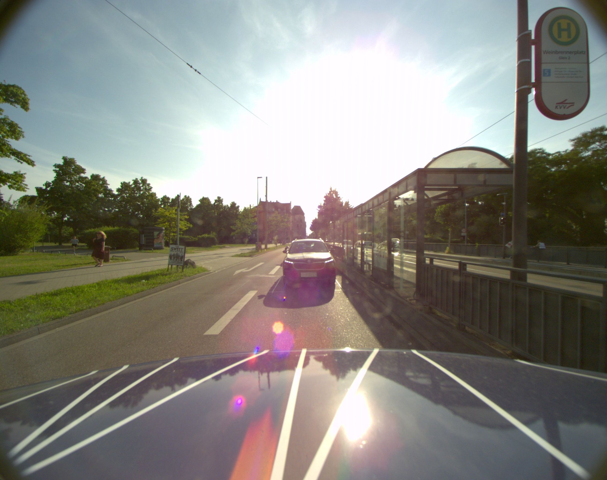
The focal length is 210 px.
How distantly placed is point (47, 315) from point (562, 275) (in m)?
17.3

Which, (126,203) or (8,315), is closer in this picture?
(8,315)

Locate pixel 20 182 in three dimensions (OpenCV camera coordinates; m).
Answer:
(-11.70, -2.45, 8.78)

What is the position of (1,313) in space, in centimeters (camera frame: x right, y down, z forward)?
(-625, 147, 440)

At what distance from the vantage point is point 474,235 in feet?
97.6

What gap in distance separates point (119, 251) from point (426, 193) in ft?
98.1

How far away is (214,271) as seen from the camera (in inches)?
446

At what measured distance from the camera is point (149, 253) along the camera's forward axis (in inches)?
812

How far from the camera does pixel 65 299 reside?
5442 mm

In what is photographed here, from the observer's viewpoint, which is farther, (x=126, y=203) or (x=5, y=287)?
(x=126, y=203)

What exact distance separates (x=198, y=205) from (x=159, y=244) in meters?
32.4

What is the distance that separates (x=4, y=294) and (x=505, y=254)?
24.0m

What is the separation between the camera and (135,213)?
42.6 meters

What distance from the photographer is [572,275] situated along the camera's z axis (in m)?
8.91

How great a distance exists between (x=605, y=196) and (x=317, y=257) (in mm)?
28442

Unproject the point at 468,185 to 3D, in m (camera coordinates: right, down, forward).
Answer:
(3.03, -1.04, 3.95)

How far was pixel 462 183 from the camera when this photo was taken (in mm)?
3953

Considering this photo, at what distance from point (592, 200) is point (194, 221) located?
62053 millimetres

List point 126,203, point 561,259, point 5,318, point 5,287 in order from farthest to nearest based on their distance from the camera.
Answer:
point 126,203 > point 561,259 > point 5,287 > point 5,318

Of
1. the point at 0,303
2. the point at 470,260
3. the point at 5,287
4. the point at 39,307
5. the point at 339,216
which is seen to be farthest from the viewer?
the point at 339,216

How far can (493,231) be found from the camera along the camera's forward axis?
2458 cm

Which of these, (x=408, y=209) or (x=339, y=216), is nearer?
(x=408, y=209)

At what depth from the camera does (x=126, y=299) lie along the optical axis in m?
5.73
